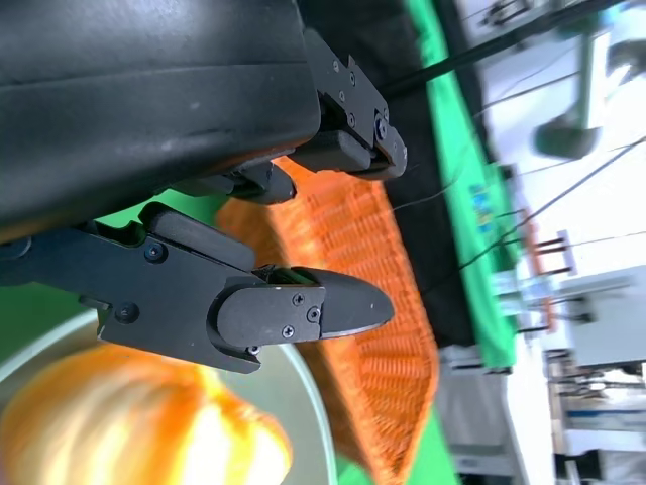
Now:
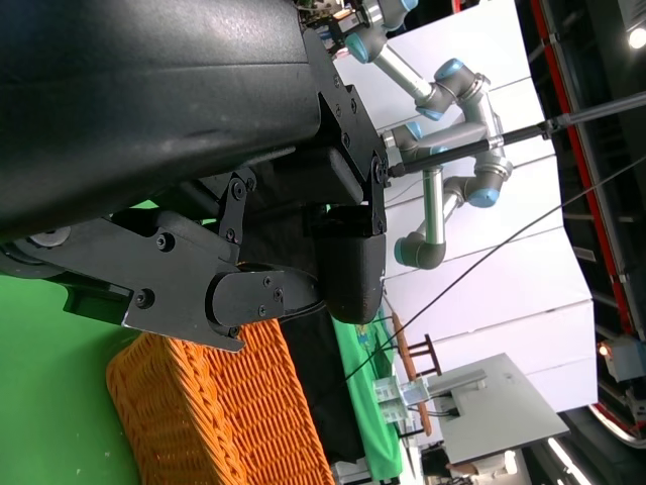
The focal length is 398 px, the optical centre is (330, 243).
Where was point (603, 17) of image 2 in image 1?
out of view
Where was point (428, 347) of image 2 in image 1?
[562, 244]
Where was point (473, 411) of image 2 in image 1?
[611, 318]
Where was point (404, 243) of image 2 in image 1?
[545, 130]
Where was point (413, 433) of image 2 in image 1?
[533, 330]
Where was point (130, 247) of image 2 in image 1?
on the gripper
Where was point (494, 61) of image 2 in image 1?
out of view
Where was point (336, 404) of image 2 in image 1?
[450, 292]
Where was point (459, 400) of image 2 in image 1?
[596, 305]
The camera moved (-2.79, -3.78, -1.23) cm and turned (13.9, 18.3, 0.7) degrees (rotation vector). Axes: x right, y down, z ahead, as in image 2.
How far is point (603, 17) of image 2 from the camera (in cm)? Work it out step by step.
Match in image 1: out of view, so can't triangulate
Depth ~ 320.1 cm
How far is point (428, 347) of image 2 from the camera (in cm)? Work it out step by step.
Match in image 1: (562, 244)
Lens distortion: small
Without the rotation = (562, 244) rotated by (-13.9, -18.3, -0.7) degrees = (418, 335)
Disparity in y = 335 - 347 = -12 px
Pixels from centre = 335 - 243 = 92 px
Depth = (focal length * move down - pixels from centre * move ahead) / disparity = (398 * (-3.78) - 92 * (-1.23)) / (-12) = (-1504.44 - (-113.16)) / (-12) = -1391.28 / (-12) = 115.9 cm
